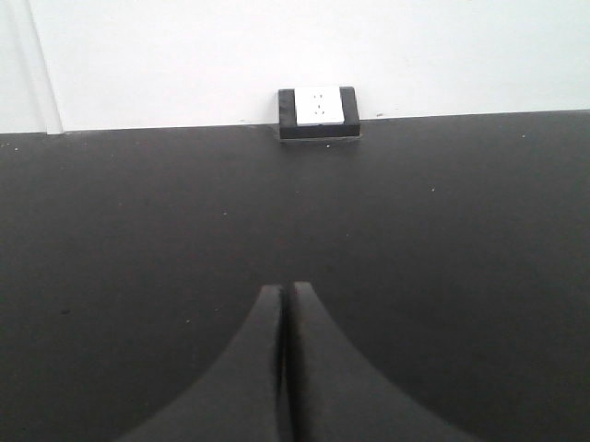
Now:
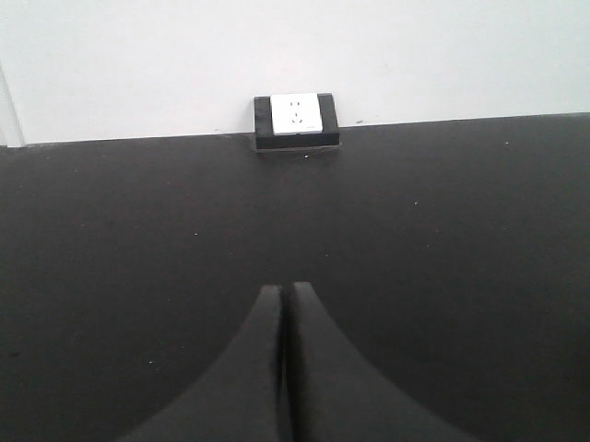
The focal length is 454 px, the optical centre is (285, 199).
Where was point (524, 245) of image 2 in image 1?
[535, 230]
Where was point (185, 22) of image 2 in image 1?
[216, 17]
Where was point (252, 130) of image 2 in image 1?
[276, 121]
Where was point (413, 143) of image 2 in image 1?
[431, 135]
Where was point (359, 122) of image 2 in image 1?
[379, 115]
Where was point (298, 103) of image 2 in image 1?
[320, 96]
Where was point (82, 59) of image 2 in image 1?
[118, 51]
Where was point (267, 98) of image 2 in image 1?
[291, 90]
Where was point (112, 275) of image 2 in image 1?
[149, 248]
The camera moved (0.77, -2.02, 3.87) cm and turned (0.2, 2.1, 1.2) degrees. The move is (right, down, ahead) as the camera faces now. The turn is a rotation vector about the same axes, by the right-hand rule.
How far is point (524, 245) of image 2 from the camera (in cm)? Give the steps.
Same point in image 1: (535, 230)
Lens distortion: small
With the camera's turn undone = (535, 230) rotated by (-0.2, -2.1, -1.2) degrees = (514, 226)
Disparity in y = 226 − 245 = -19 px
Pixels from centre = 226 − 199 = 27 px
Depth = (focal length × move down − pixels from centre × move ahead) / disparity = (454 × (-2.02) − 27 × 3.87) / (-19) = (-917.08 − 104.49) / (-19) = -1021.57 / (-19) = 53.8 cm
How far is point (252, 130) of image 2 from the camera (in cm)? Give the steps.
Same point in image 1: (276, 121)
Lens distortion: small
With the camera's turn undone = (276, 121) rotated by (-0.2, -2.1, -1.2) degrees = (258, 123)
Disparity in y = 123 − 130 = -7 px, too small to triangulate
Depth by eye ≈ 87.3 cm
